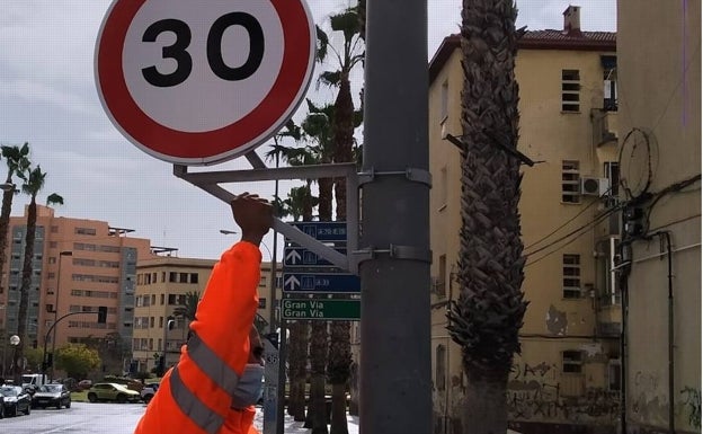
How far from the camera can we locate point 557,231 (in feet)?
93.6

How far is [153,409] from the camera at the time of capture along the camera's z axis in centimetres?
209

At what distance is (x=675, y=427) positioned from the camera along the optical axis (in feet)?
50.8

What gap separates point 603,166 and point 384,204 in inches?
1059

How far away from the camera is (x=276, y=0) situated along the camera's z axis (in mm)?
2582

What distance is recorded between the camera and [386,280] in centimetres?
237

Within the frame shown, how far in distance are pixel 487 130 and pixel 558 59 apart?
797 inches

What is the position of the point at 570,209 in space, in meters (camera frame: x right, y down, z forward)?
(6.82, -0.25, 28.64)

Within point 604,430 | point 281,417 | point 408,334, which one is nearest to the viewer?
point 408,334

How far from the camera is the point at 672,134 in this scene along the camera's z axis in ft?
51.1

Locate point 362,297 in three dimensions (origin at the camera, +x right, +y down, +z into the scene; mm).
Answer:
(28, 212, 2441)

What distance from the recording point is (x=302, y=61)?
8.34ft

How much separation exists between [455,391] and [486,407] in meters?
19.3

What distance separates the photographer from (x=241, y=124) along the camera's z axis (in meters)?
2.53

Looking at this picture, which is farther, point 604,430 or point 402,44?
point 604,430

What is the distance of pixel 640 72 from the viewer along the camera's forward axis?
17125 millimetres

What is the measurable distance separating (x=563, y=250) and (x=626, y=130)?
11.4 meters

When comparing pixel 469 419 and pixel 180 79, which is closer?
pixel 180 79

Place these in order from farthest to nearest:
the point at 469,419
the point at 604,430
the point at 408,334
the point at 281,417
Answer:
the point at 604,430 → the point at 281,417 → the point at 469,419 → the point at 408,334

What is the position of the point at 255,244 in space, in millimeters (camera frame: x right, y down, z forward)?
(-232, 65, 2213)

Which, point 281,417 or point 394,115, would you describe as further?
point 281,417

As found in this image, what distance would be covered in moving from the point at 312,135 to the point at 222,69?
31313mm

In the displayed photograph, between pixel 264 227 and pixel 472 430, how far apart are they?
25.9 ft
